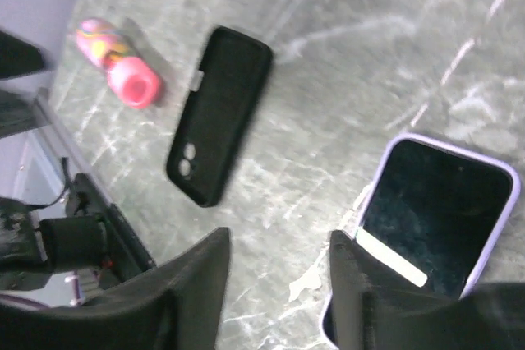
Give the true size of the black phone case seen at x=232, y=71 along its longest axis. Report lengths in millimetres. around 154 millimetres
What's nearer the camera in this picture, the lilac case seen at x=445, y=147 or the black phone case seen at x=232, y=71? the lilac case
